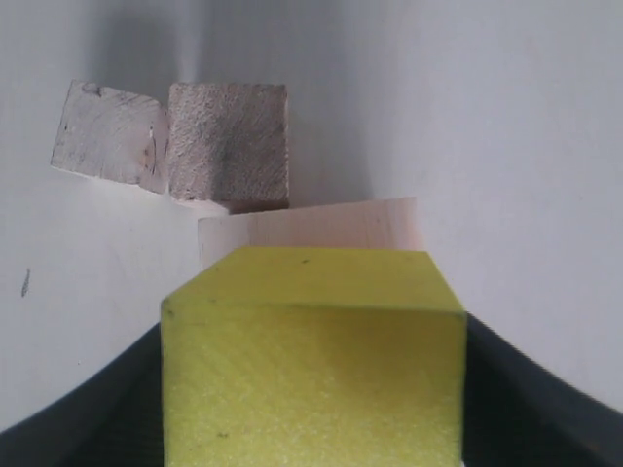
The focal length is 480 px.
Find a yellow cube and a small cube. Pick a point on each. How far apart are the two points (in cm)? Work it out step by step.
Yellow cube: pixel (318, 357), depth ≈ 8.6 cm
Small cube: pixel (228, 145), depth ≈ 20.2 cm
Gap across the image ≈ 6.6 cm
Depth gap = 20.2 - 8.6 = 11.6 cm
Distance = √(gap across the image² + depth gap²) = √(6.6² + 11.6²) = 13.3 cm
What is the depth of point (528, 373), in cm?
8.2
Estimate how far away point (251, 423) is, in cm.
7.0
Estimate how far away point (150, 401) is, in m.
0.086
